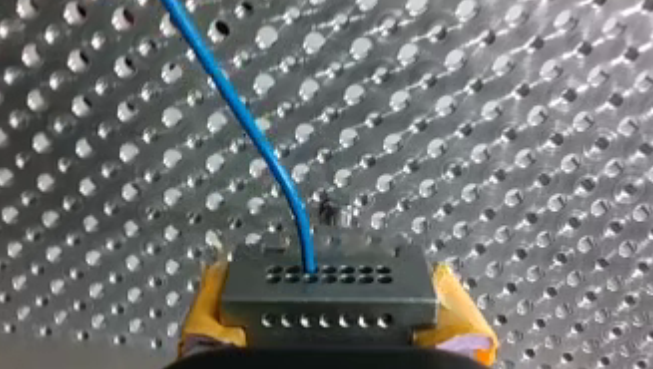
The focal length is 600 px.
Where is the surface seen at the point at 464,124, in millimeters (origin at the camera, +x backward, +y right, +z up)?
(-270, 62, 27)

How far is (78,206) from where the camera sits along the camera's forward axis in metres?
0.29

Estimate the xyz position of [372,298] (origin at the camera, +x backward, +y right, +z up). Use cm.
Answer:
(-11.5, 0.9, -2.2)

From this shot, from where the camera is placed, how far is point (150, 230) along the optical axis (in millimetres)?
297

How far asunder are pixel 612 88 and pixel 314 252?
0.19 m

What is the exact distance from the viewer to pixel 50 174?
28.6 cm

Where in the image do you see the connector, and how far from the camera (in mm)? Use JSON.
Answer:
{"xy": [330, 288], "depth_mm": 117}

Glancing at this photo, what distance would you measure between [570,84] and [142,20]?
18.2cm

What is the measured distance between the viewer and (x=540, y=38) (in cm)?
25.1

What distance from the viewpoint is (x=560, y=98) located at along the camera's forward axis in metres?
0.26

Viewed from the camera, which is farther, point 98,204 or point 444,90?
point 98,204

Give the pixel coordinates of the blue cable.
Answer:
(238,110)

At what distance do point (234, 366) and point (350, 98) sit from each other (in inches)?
7.71

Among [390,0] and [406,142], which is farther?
[406,142]

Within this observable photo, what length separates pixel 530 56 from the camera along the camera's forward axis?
0.833 feet

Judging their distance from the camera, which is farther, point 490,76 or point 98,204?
point 98,204

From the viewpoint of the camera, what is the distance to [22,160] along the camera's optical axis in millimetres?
285

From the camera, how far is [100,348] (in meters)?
0.33
